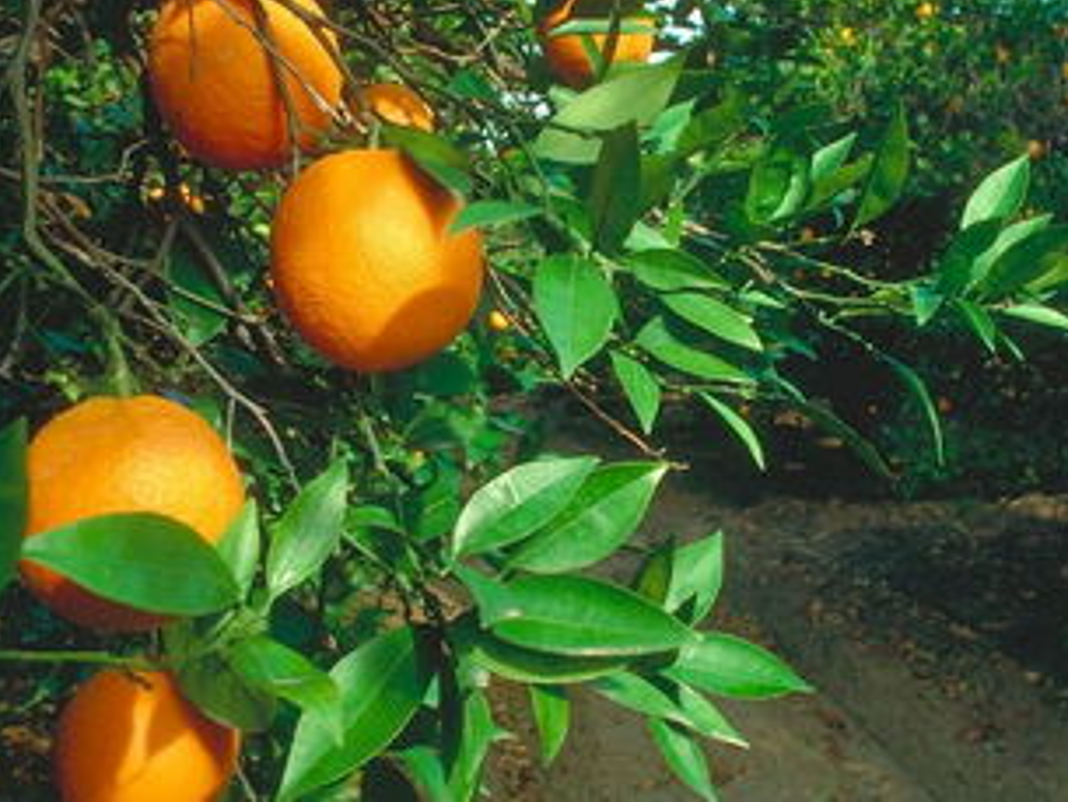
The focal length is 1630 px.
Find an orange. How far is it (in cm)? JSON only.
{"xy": [124, 481], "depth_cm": 61.0}
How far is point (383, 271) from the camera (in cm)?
66.4
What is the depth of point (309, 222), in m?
0.670
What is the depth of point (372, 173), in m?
0.670
